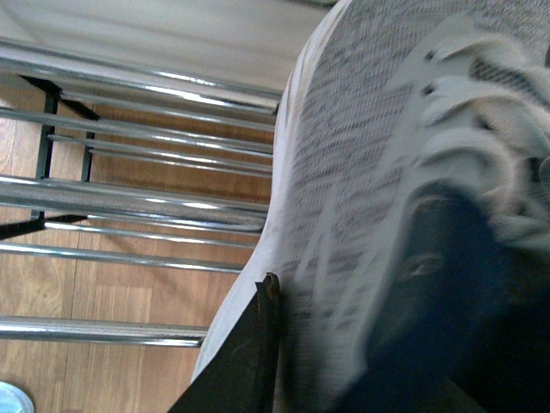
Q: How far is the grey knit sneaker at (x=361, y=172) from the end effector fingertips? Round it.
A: 4 centimetres
